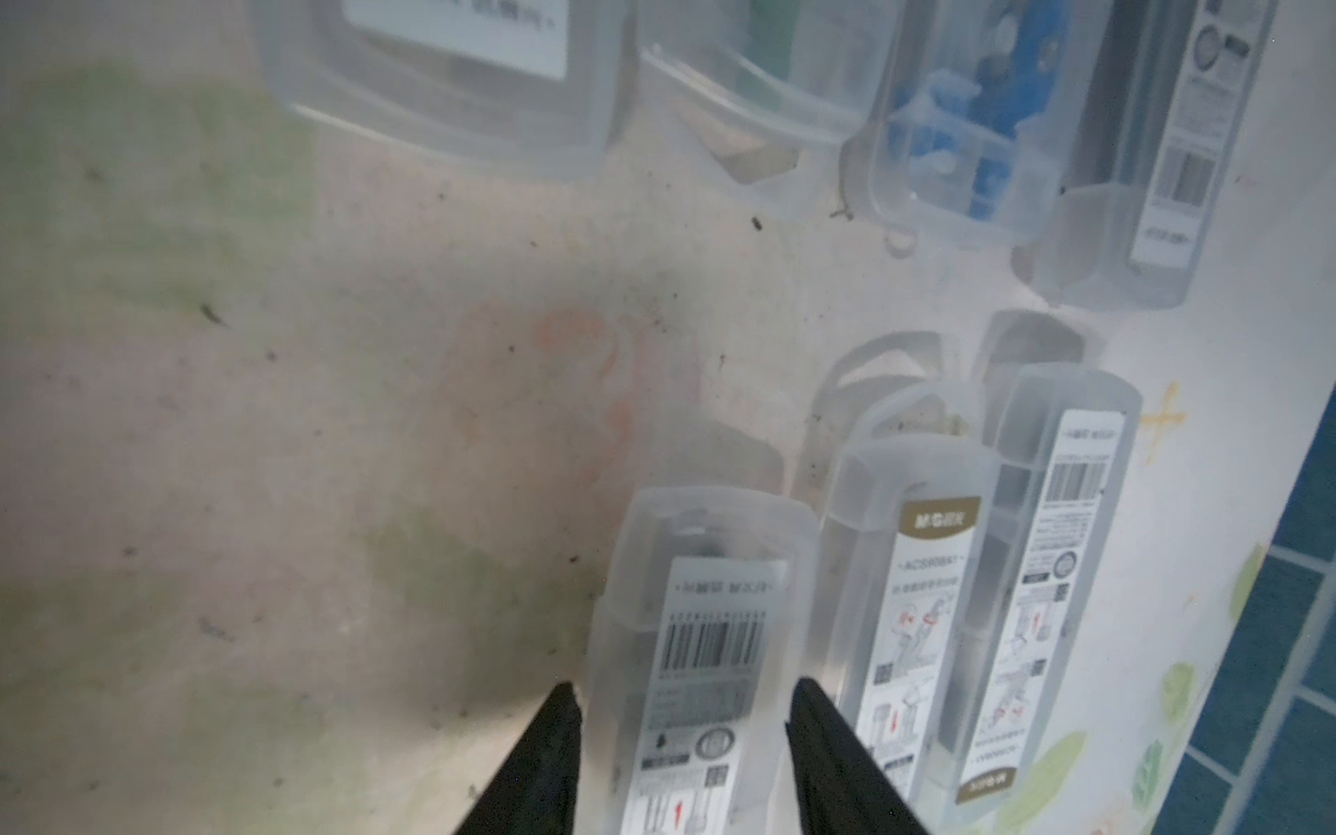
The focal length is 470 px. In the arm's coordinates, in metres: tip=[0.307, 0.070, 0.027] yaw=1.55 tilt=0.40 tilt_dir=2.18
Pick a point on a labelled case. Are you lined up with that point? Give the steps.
Labelled case: pixel (702, 610)
Spot straight below the gripper: (675, 698)
Gap right in the picture ≈ 0.003 m
Gap up in the picture ≈ 0.022 m
Picture right, in the arm's axes = (cos(yaw), sin(yaw)) = (cos(1.55), sin(1.55)) = (0.021, 1.000)
Picture up, in the arm's axes = (-sin(yaw), cos(yaw)) = (-1.000, 0.021)
Move = gap right × picture right + gap up × picture up = 0.003 × (0.021, 1.000) + 0.022 × (-1.000, 0.021) = (-0.022, 0.003) m
Goal = tip + move = (0.307, 0.070) + (-0.022, 0.003) = (0.285, 0.073) m
Length of the move = √((-0.022)² + 0.003²) = 0.022 m
Lined up (within 0.02 m)? 0.022 ≥ 0.02, so no
